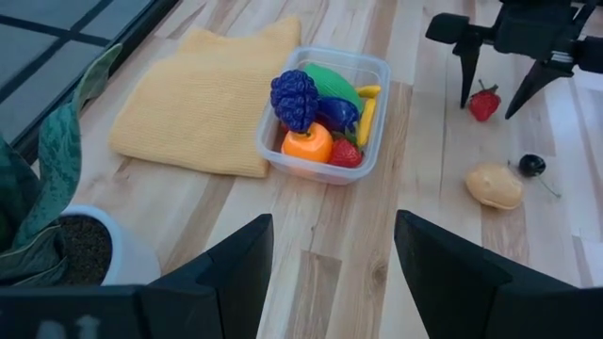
If the yellow banana seen at 365,123 were pushed straight toward the red toy strawberry seen at 484,103, which way would it move from the camera's view, left or right?
A: left
B: right
-> B: right
If this shot were displayed mirrored, like a selfie preview, is the red toy strawberry seen at 484,103 on the left or right of the yellow banana seen at 365,123?
A: left
B: right
-> A: left
